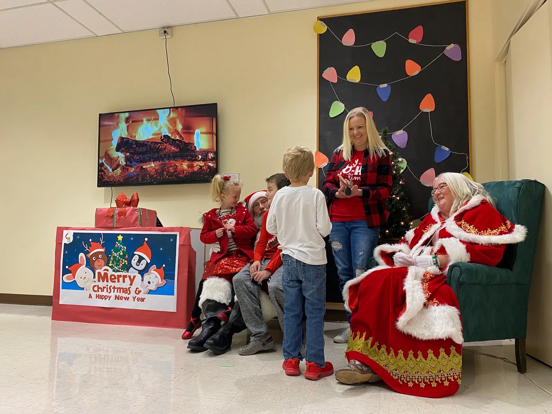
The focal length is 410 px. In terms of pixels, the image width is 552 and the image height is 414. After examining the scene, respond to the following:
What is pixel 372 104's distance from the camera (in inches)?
139

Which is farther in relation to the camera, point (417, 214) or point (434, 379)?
point (417, 214)

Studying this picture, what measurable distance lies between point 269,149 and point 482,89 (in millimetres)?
1843

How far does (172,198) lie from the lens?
402 cm

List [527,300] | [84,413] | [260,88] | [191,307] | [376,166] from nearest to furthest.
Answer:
1. [84,413]
2. [527,300]
3. [376,166]
4. [191,307]
5. [260,88]

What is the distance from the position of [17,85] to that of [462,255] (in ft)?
15.9

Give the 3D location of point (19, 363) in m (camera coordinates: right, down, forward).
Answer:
(-1.40, 0.85, 2.26)

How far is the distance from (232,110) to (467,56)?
6.83 feet

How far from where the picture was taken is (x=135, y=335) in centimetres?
293

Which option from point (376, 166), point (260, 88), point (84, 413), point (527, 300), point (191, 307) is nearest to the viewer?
point (84, 413)

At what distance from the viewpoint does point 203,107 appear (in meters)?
3.93

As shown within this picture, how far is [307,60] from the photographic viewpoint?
3762 mm

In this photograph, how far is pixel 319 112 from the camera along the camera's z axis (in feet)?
12.1

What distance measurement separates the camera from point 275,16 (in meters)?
3.87

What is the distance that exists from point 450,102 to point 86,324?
3.45 m

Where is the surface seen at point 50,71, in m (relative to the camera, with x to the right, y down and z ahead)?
(-2.45, -1.47, 4.49)

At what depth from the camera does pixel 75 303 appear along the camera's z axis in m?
3.38

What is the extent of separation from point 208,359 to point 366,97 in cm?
247

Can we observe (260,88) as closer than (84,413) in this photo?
No

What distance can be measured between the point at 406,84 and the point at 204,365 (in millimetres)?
2718

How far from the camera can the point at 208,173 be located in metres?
3.87

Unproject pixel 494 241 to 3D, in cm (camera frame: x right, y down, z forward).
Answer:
(107, 17, 203)

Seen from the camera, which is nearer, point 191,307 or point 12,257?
point 191,307
